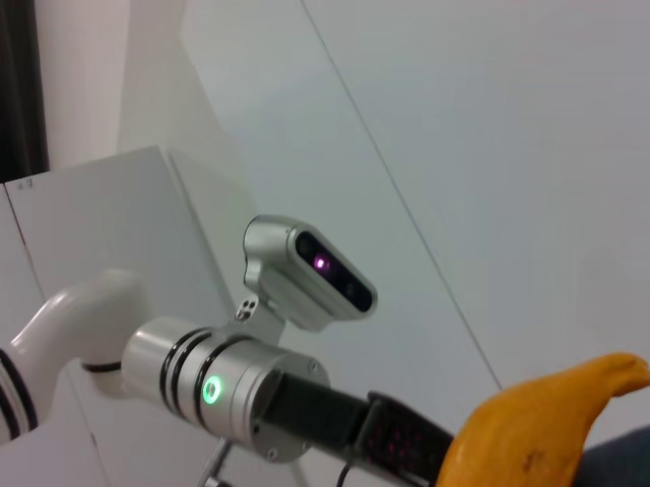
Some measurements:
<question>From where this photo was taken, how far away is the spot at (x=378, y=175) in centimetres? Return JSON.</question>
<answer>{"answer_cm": 74.3}</answer>
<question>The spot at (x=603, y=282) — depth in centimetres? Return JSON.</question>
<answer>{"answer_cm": 52.7}</answer>
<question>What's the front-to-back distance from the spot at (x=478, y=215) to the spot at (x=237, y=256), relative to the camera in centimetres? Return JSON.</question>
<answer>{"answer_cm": 70.8}</answer>
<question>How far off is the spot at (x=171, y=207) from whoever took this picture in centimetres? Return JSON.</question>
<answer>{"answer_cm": 152.2}</answer>
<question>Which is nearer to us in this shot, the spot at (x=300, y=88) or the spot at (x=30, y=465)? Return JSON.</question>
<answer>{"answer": "spot at (x=300, y=88)"}</answer>
